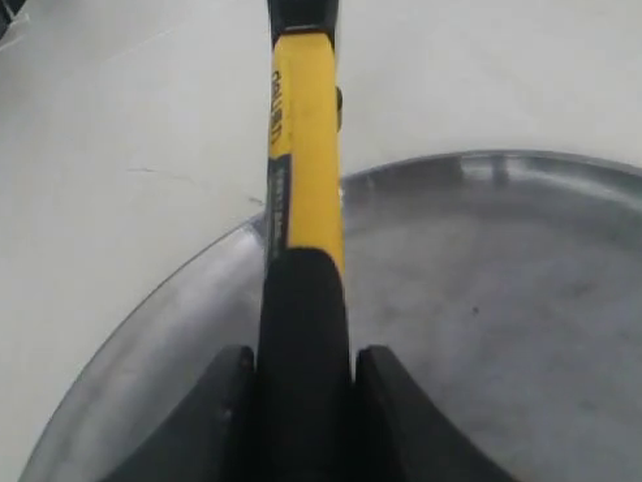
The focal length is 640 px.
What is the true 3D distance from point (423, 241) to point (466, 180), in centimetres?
About 3.4 centimetres, straight-line.

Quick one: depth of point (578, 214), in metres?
0.238 metres, roughly.

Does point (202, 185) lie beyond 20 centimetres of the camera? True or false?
true

